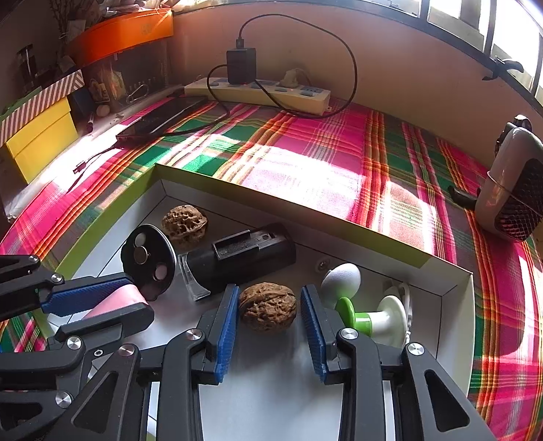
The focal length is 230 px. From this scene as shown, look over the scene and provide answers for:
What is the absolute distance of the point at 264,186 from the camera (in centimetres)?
19.2

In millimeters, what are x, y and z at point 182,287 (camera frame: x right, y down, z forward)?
(-56, 41, 129)

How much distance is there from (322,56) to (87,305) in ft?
1.57

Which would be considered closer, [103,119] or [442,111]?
[442,111]

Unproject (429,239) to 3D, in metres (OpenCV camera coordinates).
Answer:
(0.139, 0.015, 0.164)

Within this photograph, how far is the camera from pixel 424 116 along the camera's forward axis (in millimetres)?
330

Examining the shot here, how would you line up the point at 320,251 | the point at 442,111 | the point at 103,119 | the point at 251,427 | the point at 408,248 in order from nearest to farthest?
the point at 251,427 < the point at 408,248 < the point at 320,251 < the point at 442,111 < the point at 103,119

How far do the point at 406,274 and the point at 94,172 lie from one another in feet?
1.10

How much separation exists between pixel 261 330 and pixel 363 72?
0.44 meters

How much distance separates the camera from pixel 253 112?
305 mm

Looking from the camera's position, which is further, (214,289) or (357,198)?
(357,198)

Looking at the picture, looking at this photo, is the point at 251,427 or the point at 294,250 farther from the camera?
the point at 294,250

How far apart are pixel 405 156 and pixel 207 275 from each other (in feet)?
0.93

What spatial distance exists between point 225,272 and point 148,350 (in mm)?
60

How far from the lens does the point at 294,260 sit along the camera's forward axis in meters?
0.14

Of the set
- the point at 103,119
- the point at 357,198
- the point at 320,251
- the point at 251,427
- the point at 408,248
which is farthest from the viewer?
the point at 103,119

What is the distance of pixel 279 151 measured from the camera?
231 millimetres

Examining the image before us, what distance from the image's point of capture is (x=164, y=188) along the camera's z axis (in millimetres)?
174

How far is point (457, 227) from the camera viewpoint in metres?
0.18

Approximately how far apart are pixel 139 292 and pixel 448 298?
20.1 centimetres

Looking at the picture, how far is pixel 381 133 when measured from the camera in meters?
0.29

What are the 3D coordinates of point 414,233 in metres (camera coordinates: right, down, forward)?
(0.123, 0.009, 0.167)

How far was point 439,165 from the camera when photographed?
10.12 inches
